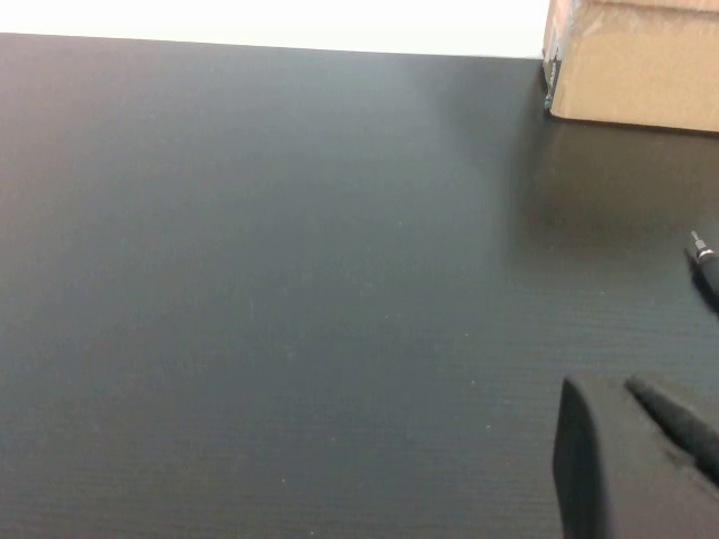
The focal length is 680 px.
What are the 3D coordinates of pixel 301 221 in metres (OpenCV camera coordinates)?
(-0.031, -0.037, 0.396)

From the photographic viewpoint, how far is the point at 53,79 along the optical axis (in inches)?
20.65

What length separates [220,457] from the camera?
27.4cm

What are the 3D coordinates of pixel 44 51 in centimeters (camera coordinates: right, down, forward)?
(-25.4, -19.1, 56.1)

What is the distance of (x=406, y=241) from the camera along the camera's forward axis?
0.38 meters

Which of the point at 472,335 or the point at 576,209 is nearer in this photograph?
the point at 472,335

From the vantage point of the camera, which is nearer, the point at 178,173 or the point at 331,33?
the point at 178,173

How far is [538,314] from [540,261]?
4.4cm

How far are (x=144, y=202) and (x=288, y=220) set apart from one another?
8.7 centimetres

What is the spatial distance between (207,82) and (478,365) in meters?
0.33

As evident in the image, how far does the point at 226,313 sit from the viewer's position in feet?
1.10

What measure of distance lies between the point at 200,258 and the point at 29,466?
137 millimetres

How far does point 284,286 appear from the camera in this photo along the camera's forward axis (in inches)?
13.88

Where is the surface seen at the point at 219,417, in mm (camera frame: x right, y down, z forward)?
(-57, 56, 289)

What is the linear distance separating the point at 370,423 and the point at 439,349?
5.5 cm

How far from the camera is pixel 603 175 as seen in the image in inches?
17.40

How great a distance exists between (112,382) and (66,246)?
10.7 centimetres

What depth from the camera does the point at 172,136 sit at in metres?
0.47

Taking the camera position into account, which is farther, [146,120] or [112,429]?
[146,120]

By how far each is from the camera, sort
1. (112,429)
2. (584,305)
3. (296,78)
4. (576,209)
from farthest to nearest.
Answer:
(296,78) > (576,209) > (584,305) > (112,429)

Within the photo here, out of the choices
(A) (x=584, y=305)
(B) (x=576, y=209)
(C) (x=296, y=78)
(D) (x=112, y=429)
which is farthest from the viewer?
(C) (x=296, y=78)

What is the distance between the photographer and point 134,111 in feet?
1.60

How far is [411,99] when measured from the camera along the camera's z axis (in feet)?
1.70
